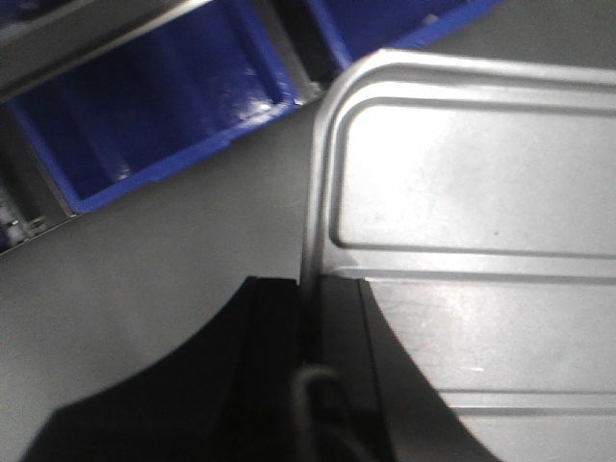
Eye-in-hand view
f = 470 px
Camera distance of the spot at x=361, y=252? (in centimetres)
Answer: 13.6
Order the spot at x=320, y=152 and the spot at x=588, y=315 by distance to the camera: which is closest?
Answer: spot at x=320, y=152
Distance from camera: which is greater, the spot at x=562, y=135 or the spot at x=357, y=432?
Answer: spot at x=562, y=135
